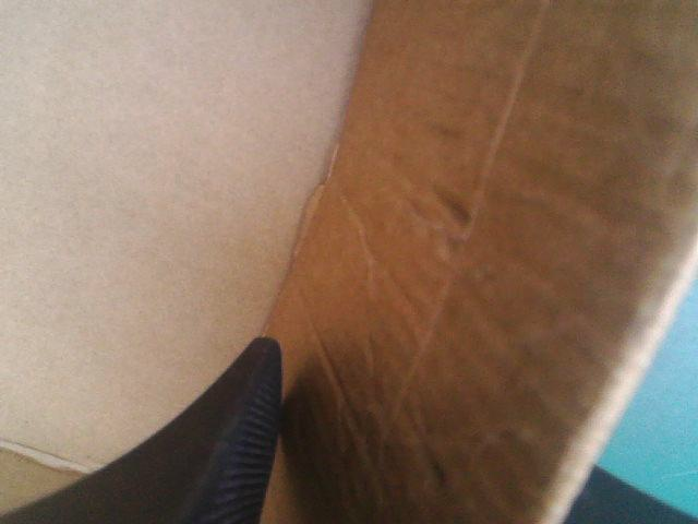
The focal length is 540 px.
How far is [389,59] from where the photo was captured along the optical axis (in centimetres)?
12.3

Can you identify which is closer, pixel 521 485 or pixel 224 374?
pixel 521 485

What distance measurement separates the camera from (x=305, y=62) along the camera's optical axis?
0.139 metres

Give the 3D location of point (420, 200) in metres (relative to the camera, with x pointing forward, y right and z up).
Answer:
(0.100, 0.014, 0.007)

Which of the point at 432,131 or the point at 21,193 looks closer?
the point at 432,131

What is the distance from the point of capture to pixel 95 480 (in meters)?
0.067

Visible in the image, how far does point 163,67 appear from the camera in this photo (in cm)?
13.9

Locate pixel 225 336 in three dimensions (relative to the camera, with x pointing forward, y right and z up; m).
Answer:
(0.159, -0.036, -0.029)

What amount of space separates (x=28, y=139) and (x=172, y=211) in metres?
0.041

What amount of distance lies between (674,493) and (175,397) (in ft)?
0.533

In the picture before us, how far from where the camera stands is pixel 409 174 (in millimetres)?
105

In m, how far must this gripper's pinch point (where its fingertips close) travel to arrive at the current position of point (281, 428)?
0.020

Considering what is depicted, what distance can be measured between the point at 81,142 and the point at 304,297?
0.072 meters

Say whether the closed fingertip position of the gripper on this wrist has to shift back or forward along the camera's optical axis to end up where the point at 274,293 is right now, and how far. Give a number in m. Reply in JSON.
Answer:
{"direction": "forward", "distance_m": 0.033}

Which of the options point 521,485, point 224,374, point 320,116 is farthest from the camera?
point 320,116

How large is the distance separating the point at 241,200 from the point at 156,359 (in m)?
0.055

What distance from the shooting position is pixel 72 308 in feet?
0.512

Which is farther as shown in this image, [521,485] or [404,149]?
[404,149]

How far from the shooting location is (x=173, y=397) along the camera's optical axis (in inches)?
6.45

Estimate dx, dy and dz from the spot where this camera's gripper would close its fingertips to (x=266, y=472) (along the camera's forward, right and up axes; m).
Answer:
(-0.016, -0.017, -0.014)

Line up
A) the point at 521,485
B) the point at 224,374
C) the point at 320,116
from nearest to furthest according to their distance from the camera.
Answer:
the point at 521,485 → the point at 224,374 → the point at 320,116

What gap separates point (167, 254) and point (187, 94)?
0.044m

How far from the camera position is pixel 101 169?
0.146 m

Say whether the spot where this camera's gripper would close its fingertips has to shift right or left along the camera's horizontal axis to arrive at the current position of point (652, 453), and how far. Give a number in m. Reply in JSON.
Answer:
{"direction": "right", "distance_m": 0.095}

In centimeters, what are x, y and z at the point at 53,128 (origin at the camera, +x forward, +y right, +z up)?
(14.3, -7.7, 2.8)

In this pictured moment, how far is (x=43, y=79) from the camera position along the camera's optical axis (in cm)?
14.0
